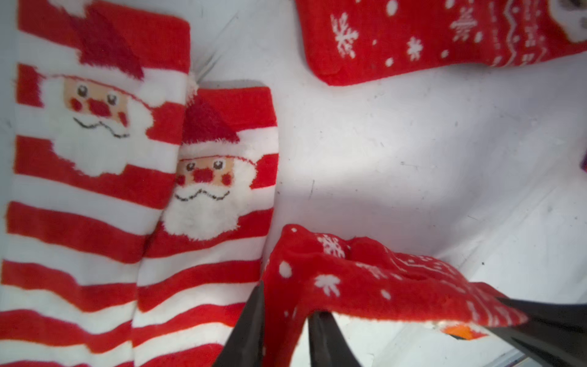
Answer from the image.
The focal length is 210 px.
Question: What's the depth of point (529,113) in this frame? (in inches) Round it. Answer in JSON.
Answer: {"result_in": 6}

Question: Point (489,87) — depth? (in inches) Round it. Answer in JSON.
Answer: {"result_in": 6}

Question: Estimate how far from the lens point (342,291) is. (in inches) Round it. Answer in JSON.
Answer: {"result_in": 3}

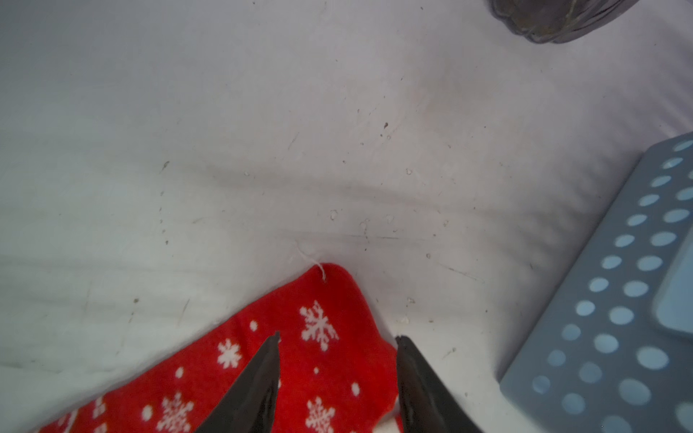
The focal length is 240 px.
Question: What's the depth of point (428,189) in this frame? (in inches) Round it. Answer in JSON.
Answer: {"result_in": 6}

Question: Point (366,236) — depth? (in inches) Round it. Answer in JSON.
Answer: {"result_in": 6}

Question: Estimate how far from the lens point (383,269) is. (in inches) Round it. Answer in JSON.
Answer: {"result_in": 6}

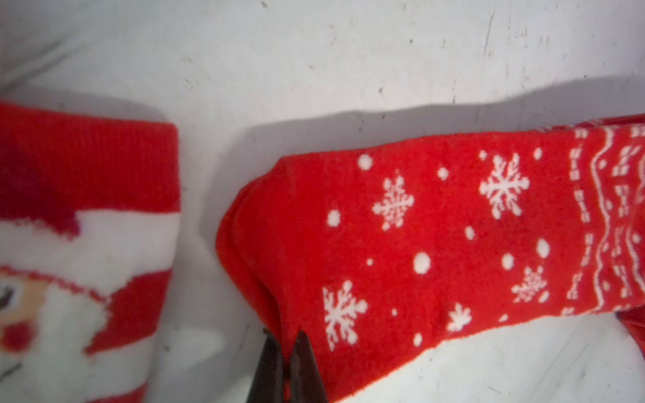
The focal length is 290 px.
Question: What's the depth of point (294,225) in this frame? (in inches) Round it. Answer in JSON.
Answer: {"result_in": 4}

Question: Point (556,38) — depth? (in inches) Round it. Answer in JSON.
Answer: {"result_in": 6}

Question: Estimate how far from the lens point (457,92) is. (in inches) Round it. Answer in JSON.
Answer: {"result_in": 5}

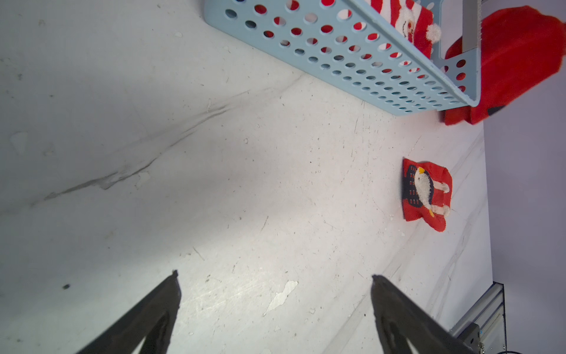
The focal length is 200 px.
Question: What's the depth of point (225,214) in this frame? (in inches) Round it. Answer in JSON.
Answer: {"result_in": 6}

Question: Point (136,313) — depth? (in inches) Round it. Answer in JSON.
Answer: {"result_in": 3}

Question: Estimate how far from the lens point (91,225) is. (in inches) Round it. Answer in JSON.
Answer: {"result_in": 4}

